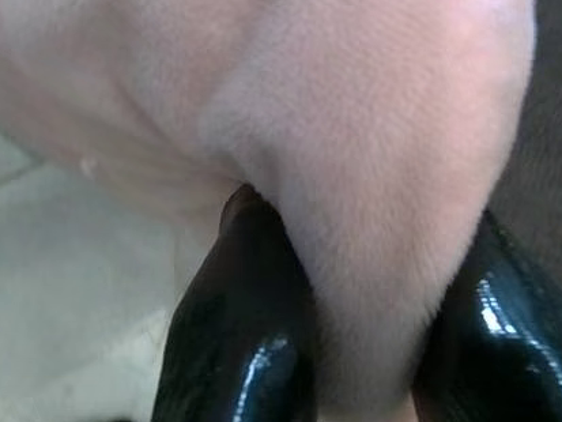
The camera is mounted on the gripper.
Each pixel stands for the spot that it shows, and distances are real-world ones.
The segment joining point (204, 119) and point (173, 26) has a length of 1.2 cm.
The segment joining point (68, 407) and point (91, 345) has a length of 7.2 cm.
The segment joining point (87, 388) and point (421, 317) has a length of 64.4 cm.
From where the picture was taken, point (91, 345) is about 64.1 cm away.
Measured from the camera, point (87, 388) is 62.8 cm away.
